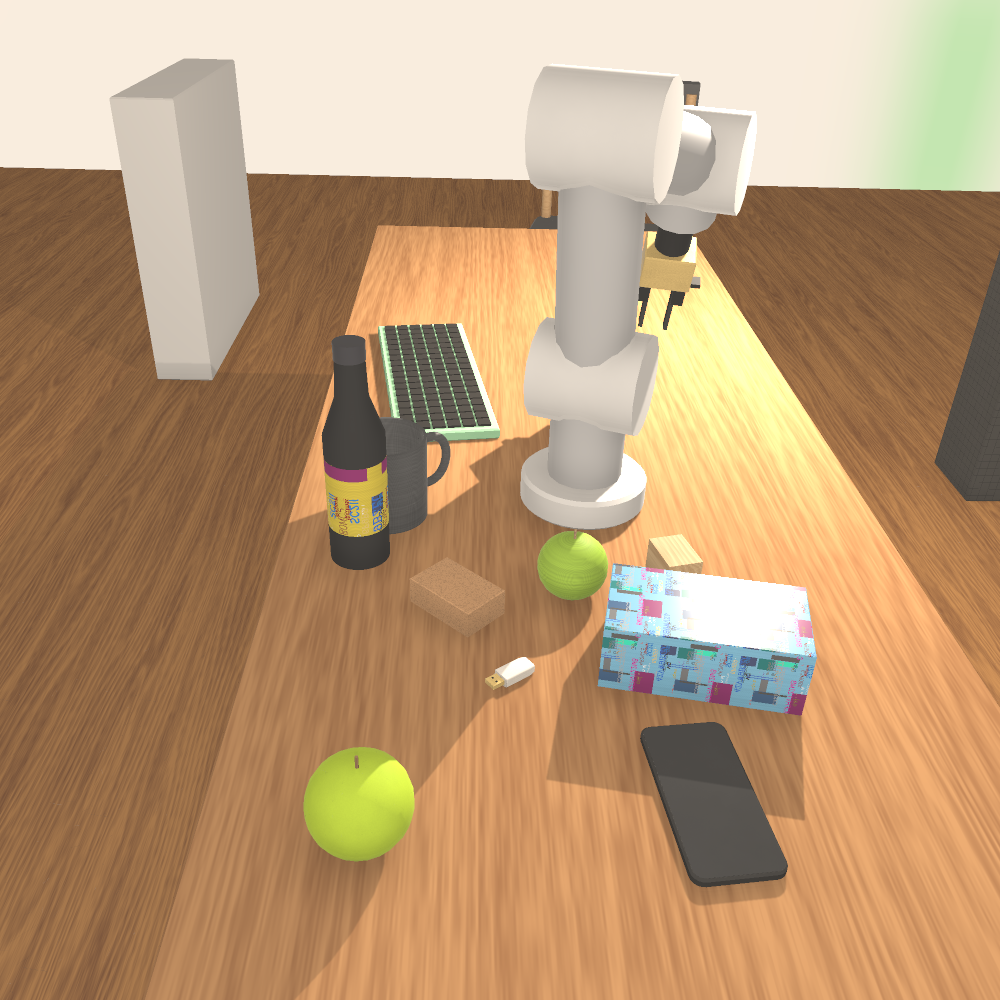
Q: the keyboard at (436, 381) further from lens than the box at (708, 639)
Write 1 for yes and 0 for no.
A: 1
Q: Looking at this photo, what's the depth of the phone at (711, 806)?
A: ~27.7 inches
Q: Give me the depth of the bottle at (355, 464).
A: ~35.1 inches
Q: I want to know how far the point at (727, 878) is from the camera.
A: ~25.7 inches
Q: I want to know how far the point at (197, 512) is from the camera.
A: ~89.0 inches
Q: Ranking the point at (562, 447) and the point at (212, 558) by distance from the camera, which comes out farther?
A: The point at (212, 558)
